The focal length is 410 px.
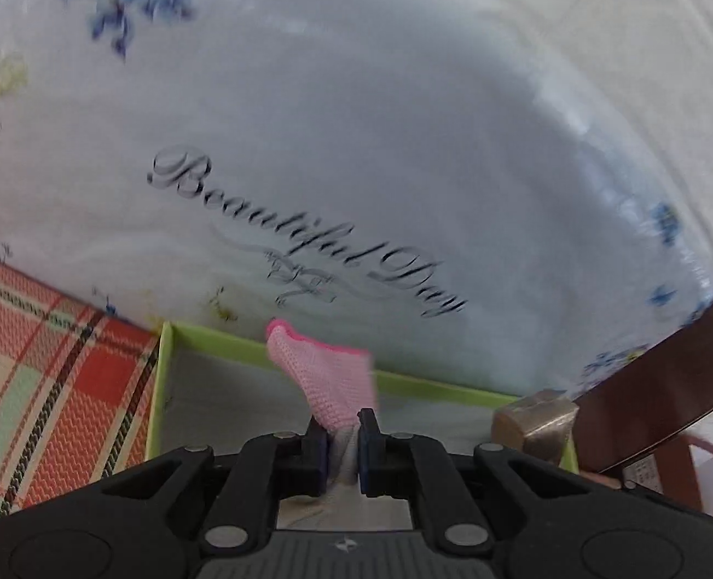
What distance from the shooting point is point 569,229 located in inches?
6.12

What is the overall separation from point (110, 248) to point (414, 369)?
0.189 m

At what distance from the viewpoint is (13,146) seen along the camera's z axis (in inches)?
5.46

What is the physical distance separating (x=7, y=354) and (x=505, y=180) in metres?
0.283

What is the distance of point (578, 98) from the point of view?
0.123m

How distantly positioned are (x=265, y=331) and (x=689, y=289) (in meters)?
0.243

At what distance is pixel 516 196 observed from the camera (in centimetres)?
14.9

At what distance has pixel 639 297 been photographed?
0.178m

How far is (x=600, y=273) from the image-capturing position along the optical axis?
0.170 meters

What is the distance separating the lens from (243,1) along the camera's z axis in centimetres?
10.4

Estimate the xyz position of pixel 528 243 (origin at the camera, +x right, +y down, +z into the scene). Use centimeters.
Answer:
(7.4, -2.1, 16.5)

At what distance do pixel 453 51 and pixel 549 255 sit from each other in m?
0.098

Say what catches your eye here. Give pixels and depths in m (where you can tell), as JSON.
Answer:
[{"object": "green box", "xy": [158, 386]}, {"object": "pink cuff", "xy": [331, 381], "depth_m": 0.136}]

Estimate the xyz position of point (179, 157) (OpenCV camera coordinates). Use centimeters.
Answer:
(-7.2, -5.5, 14.9)

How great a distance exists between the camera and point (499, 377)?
0.237 meters

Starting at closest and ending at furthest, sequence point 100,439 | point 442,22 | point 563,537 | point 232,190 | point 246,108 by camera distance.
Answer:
point 563,537 < point 442,22 < point 246,108 < point 232,190 < point 100,439

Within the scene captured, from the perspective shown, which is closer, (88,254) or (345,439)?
(345,439)

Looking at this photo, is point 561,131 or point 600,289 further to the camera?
point 600,289
